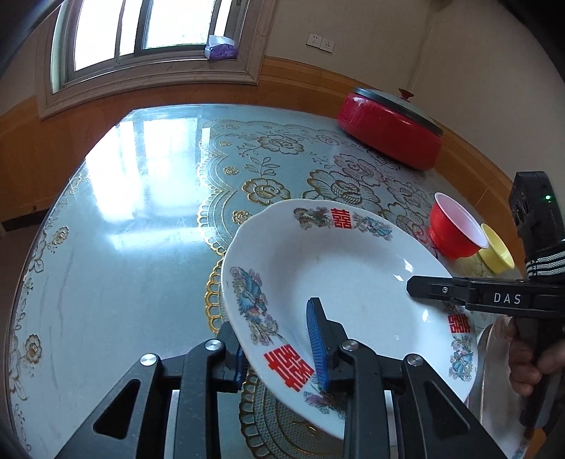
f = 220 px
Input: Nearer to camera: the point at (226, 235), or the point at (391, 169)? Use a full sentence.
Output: Measured from the camera, the closer of the point at (226, 235) and the point at (391, 169) is the point at (226, 235).
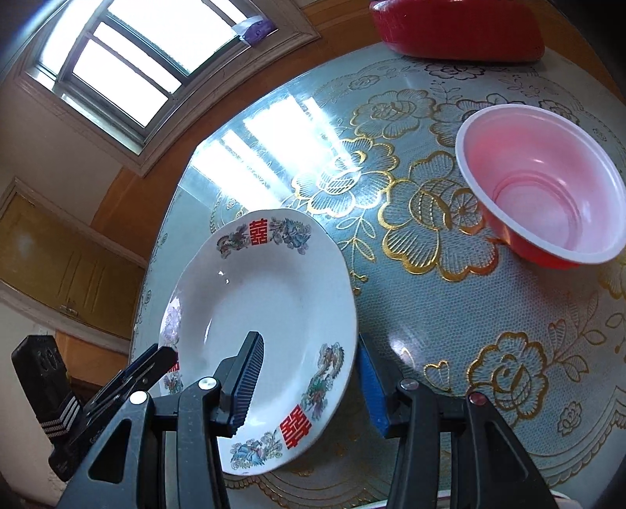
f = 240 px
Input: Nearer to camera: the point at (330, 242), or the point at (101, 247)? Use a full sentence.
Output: Measured from the camera, the closer of the point at (330, 242) and the point at (101, 247) is the point at (330, 242).
